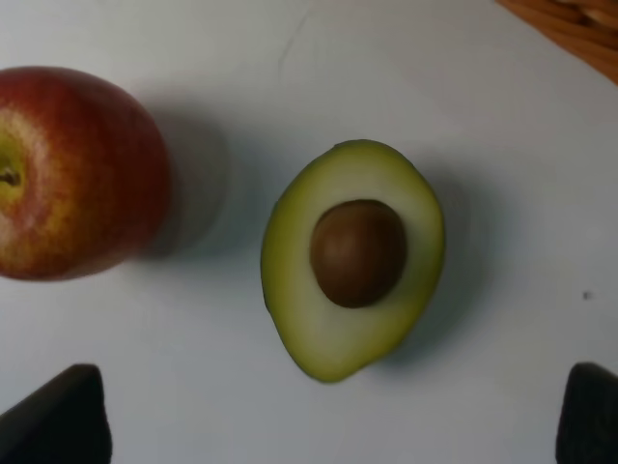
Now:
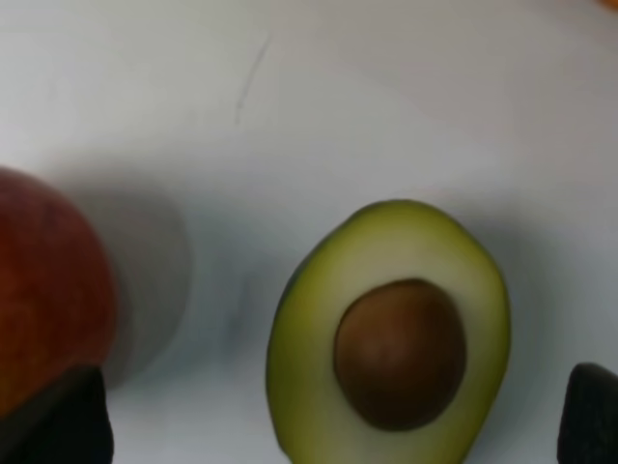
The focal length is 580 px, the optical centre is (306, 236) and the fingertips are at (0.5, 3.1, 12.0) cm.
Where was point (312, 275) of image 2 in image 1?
[300, 187]
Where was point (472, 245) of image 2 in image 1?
[420, 181]
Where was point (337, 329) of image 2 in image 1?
[314, 229]
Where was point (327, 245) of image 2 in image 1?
[313, 167]
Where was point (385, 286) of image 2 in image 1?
[351, 202]
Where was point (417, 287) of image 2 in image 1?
[373, 206]
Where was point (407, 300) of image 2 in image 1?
[364, 213]
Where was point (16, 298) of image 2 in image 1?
[103, 162]
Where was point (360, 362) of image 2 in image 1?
[325, 253]
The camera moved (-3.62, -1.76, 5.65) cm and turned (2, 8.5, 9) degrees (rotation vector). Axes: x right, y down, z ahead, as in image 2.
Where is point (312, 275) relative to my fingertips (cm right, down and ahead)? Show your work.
Match in image 1: (300, 187)
Lens distortion: small
Corrected for the turn = (300, 187) rotated by (-2, -8.5, -9) degrees = (208, 215)
Shift in x = 208 - 312 = -104 px
Pixels from centre = 208 - 306 = -98 px
Depth = (focal length · move right - pixels from centre · move ahead) / shift = (580 · (-3.62) - (-98) · 5.65) / (-104) = (-2099.6 - (-553.7)) / (-104) = -1545.9 / (-104) = 14.9 cm
Right of the camera = (x - centre x) · depth / focal length = (312 - 306) · 14.9 / 580 = 0.2 cm
Down from the camera = (y - centre y) · depth / focal length = (275 - 236) · 14.9 / 580 = 1.0 cm
From the fingertips = (right, down, depth) - fingertips = (0.2, 1.0, 14.9) - (0.5, 3.1, 12.0) = (-0.3, -2.1, 2.9) cm
Between the fingers? no
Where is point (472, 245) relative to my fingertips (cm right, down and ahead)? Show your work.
Match in image 1: (420, 181)
Lens distortion: small
Corrected for the turn = (420, 181) rotated by (-2, -8.5, -9) degrees = (324, 192)
Shift in x = 324 - 472 = -148 px
Pixels from centre = 324 - 306 = 18 px
Depth = (focal length · move right - pixels from centre · move ahead) / shift = (580 · (-3.62) - 18 · 5.65) / (-148) = (-2099.6 - 101.7) / (-148) = -2201.3 / (-148) = 14.9 cm
Right of the camera = (x - centre x) · depth / focal length = (472 - 306) · 14.9 / 580 = 4.3 cm
Down from the camera = (y - centre y) · depth / focal length = (245 - 236) · 14.9 / 580 = 0.2 cm
From the fingertips = (right, down, depth) - fingertips = (4.3, 0.2, 14.9) - (0.5, 3.1, 12.0) = (3.8, -2.9, 2.9) cm
Between the fingers? no
